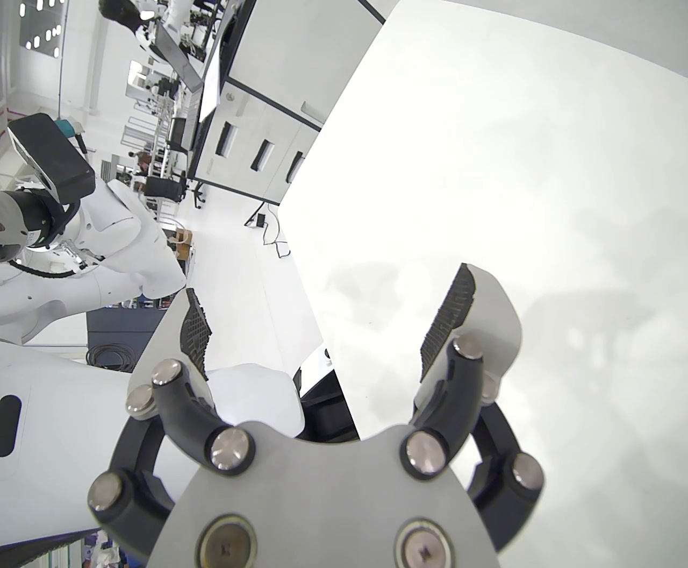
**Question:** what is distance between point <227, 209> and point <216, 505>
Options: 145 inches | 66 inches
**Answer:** 145 inches

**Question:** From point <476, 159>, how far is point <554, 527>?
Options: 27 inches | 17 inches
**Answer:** 17 inches

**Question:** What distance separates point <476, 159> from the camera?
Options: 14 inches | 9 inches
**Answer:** 14 inches

